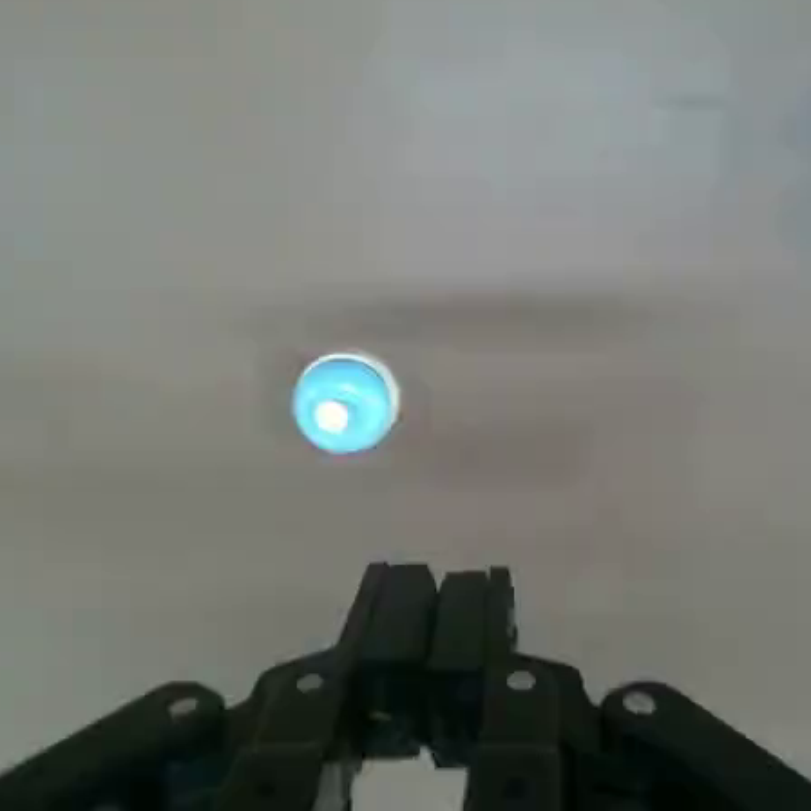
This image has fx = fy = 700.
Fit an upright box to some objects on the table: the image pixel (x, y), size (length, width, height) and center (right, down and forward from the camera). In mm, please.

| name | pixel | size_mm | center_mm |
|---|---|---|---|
| blue bottle cap | [348, 402] | [60, 55, 40] | [-33, -3, 433] |

